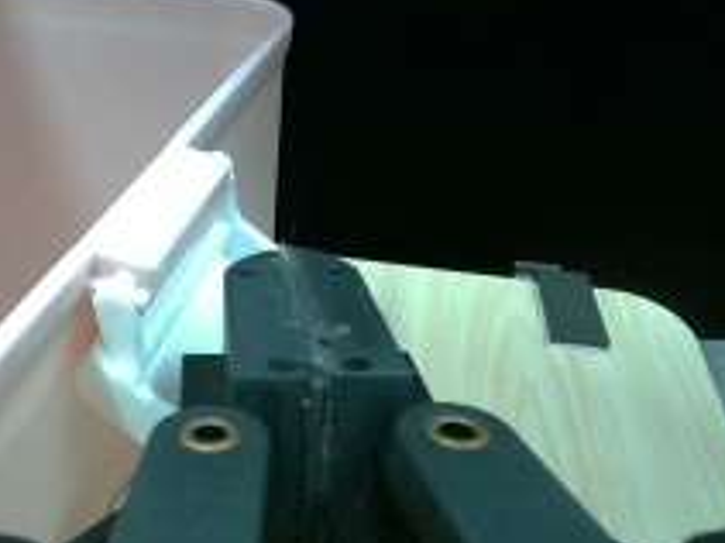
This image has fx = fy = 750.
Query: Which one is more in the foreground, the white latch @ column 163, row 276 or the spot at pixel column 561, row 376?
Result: The closer one is the white latch @ column 163, row 276.
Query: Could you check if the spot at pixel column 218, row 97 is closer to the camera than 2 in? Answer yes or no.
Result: no
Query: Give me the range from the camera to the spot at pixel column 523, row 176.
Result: Maybe 105 cm.
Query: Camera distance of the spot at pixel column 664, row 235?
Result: About 111 cm.
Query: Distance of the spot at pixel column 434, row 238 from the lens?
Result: Approximately 111 cm.
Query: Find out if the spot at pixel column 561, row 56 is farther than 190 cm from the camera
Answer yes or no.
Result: no
